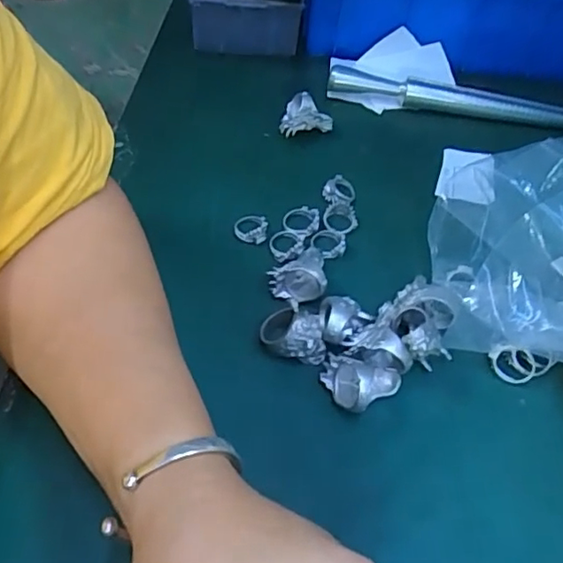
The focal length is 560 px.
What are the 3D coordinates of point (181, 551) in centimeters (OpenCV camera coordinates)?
(-3.1, 8.1, 17.7)

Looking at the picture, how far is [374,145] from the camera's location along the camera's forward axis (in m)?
0.427

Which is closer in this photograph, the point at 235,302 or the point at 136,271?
the point at 136,271

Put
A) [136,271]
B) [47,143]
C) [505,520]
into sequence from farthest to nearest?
[505,520] > [136,271] > [47,143]

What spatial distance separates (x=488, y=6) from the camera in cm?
43.1

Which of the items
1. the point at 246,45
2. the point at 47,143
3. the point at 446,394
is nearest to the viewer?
the point at 47,143

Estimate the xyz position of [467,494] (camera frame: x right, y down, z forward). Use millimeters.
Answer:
(90, 103, 290)

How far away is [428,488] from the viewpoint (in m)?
0.290

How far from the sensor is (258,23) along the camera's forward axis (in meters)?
0.447

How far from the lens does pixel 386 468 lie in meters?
0.291

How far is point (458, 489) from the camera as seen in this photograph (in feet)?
0.955

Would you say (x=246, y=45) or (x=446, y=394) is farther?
(x=246, y=45)

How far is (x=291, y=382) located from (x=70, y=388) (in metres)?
0.121

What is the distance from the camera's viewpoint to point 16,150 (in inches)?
8.38

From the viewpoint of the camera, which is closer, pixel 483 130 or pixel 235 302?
pixel 235 302

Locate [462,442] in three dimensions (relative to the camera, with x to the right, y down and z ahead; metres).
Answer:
(0.093, 0.082, 0.305)

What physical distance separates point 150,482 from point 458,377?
0.188 m

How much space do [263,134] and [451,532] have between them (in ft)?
0.932

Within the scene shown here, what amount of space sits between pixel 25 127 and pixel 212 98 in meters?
0.269

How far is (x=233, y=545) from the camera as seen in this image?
0.178m

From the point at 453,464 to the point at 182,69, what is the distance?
36.7 cm

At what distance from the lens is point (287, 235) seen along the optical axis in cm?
36.2

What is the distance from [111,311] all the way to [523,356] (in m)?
0.223
